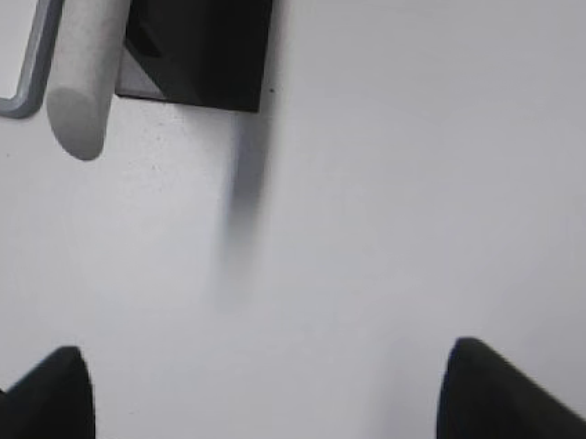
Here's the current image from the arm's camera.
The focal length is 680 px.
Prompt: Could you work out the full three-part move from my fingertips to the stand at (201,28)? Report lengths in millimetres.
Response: 28 millimeters left, 37 millimeters up, 253 millimeters forward

